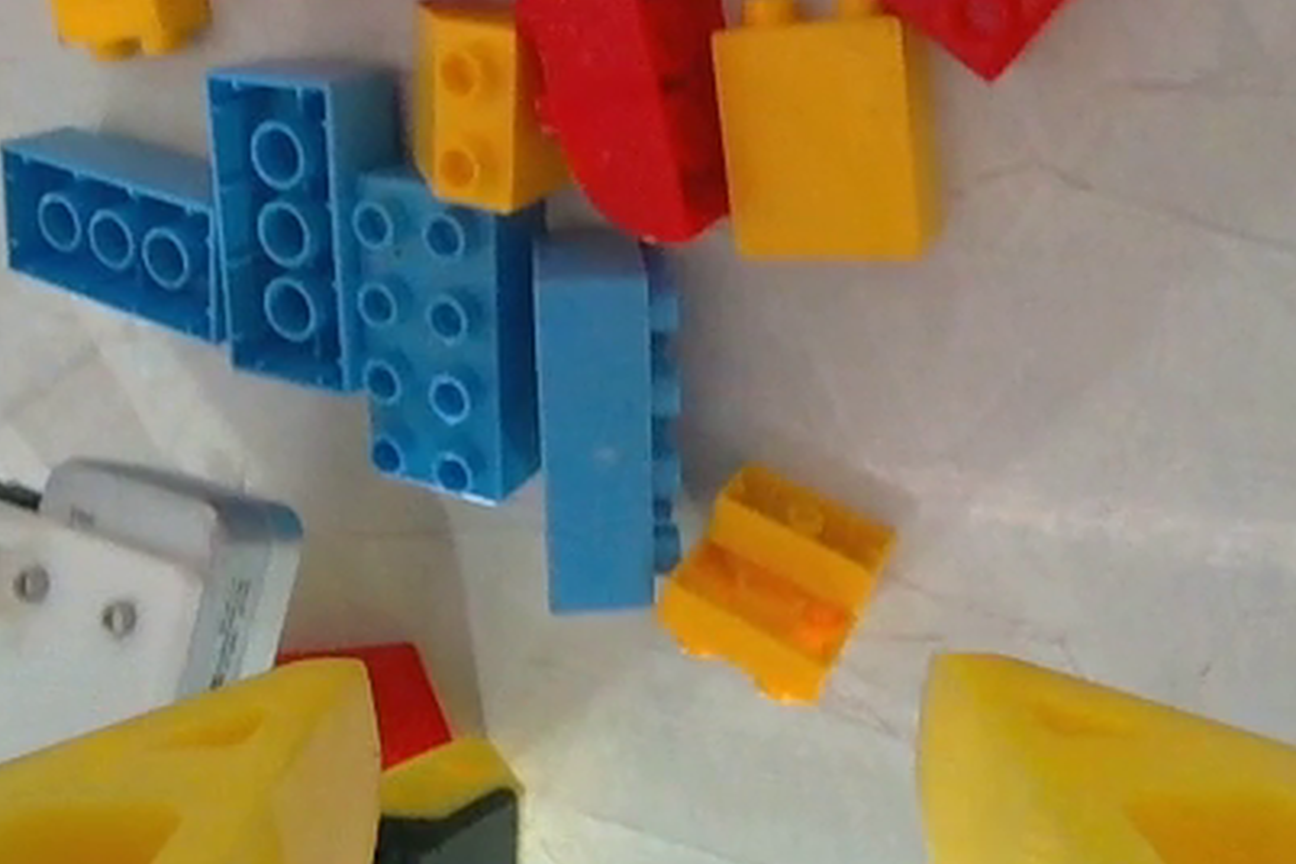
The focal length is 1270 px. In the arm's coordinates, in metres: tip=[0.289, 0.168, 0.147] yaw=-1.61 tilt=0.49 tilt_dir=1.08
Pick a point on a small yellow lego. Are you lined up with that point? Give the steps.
Small yellow lego: at (775, 585)
Where the gripper would land: (991, 269)
Offset right in the picture ≈ -0.032 m
Offset up in the picture ≈ -0.058 m
Picture right, in the arm's axes = (cos(yaw), sin(yaw)) = (cos(-1.61), sin(-1.61)) = (-0.039, -0.999)
Picture up, in the arm's axes = (-sin(yaw), cos(yaw)) = (0.999, -0.039)
Move = offset right * picture right + offset up * picture up = -0.032 * (-0.039, -0.999) + (-0.058) * (0.999, -0.039) = (-0.057, 0.034) m
Goal = tip + move = (0.289, 0.168) + (-0.057, 0.034) = (0.232, 0.202) m
Length of the move = sqrt((-0.057)^2 + 0.034^2) = 0.066 m
Lined up (within 0.02 m)? 0.066 >= 0.02, so no
